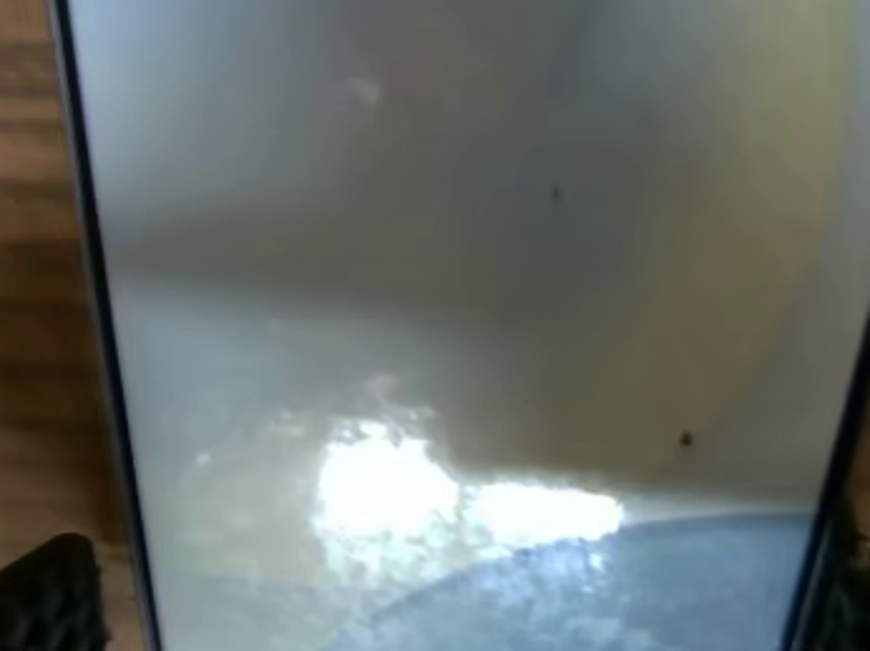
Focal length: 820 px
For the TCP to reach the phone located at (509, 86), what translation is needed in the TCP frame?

0.4 inches right; 2.2 inches up; 0.2 inches forward

